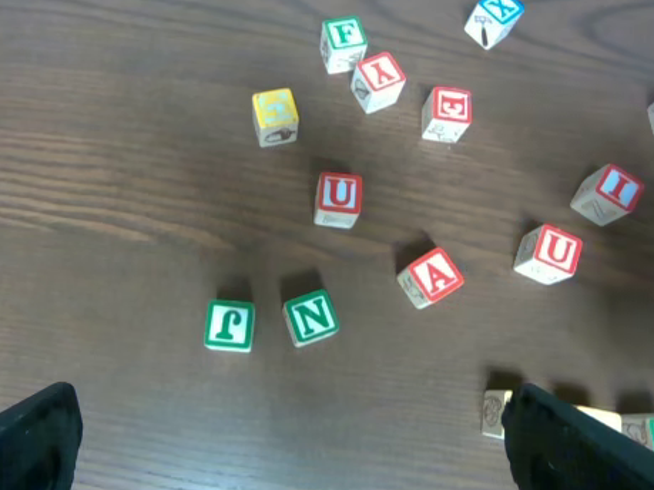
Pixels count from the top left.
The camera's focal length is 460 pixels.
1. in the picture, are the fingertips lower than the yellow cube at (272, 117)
yes
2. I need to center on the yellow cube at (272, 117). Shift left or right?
left
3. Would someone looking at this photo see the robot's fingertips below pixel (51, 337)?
yes
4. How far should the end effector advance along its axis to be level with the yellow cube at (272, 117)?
28.4cm
